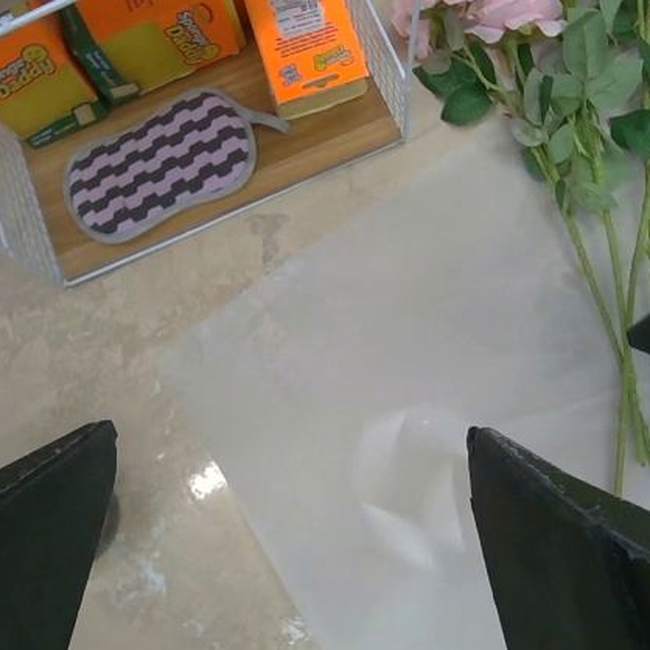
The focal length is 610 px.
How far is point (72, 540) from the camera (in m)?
0.121
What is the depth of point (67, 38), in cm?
43.4
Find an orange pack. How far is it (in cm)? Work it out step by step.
Location: (297, 5)
Endpoints: (258, 41), (349, 14)
Size in pixels = sqrt((349 - 258)^2 + (41 - 14)^2) = 95 px
True size ≈ 7.0 cm
Distance = focal length * true size / size in pixels = 610 * 7.0 / 95 = 44.9 cm
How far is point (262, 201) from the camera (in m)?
0.485
